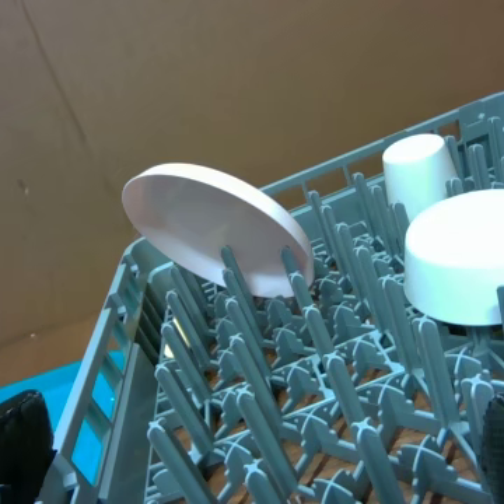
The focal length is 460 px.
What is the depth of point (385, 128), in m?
0.587
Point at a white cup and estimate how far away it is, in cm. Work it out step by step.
Location: (419, 168)
Edges: (386, 188), (451, 160)
Apparent size = √((451 - 386)² + (188 - 160)²) = 71 px
Physical size ≈ 6.2 cm
Distance = focal length · physical size / apparent size = 460 · 6.2 / 71 = 40.2 cm
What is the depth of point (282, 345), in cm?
38.4
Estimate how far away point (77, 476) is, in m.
0.244
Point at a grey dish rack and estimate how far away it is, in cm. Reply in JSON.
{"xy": [314, 375], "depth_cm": 34.6}
